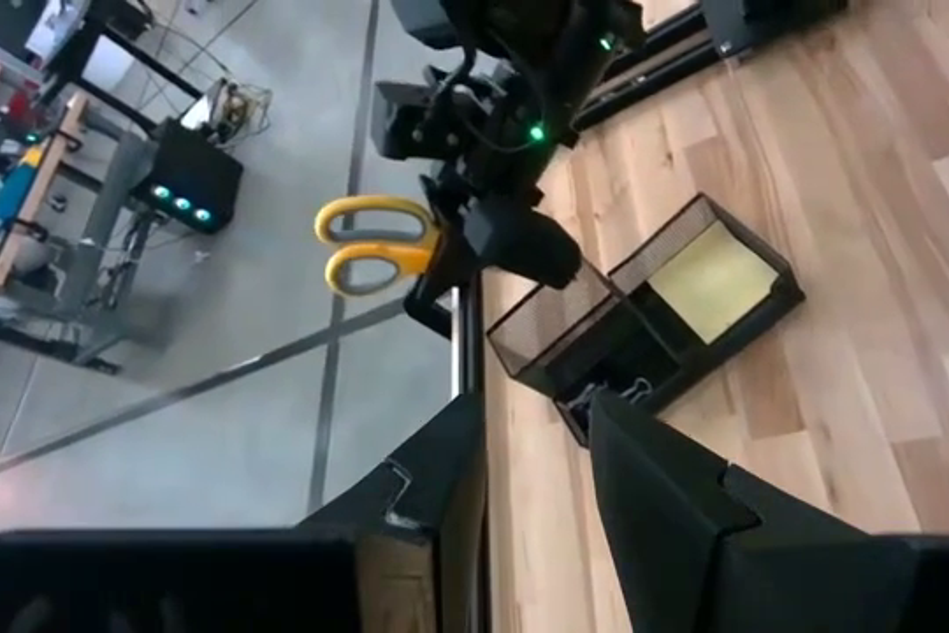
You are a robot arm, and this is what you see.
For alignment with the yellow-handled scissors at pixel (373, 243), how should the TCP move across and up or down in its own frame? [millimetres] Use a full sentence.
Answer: To center the yellow-handled scissors at pixel (373, 243) on the tool axis, the gripper moves 93 mm left and 26 mm down.
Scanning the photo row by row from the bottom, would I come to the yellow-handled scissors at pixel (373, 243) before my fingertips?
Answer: No.
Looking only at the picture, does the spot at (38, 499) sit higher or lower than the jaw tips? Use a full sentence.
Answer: The spot at (38, 499) is lower in the picture.
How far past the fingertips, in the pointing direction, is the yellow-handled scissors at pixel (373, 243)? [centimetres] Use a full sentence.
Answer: The forward distance from the fingertips along the approach axis to the yellow-handled scissors at pixel (373, 243) is 27.9 cm.
